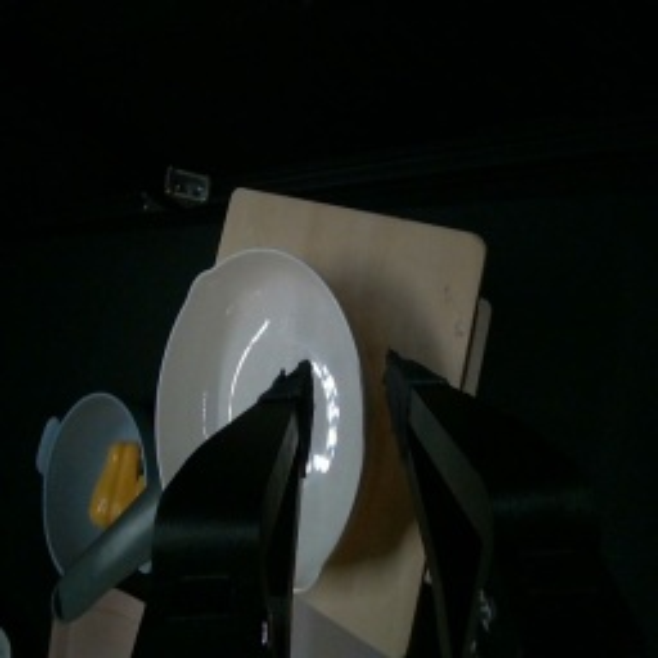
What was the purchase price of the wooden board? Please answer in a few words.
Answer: The photo cannot show that.
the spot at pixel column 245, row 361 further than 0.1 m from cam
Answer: yes
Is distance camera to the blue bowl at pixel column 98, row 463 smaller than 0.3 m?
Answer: no
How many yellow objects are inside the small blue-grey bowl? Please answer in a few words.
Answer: One yellow object.
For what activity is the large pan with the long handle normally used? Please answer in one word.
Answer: Cooking
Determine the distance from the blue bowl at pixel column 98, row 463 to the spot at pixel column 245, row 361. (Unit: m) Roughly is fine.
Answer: 0.26
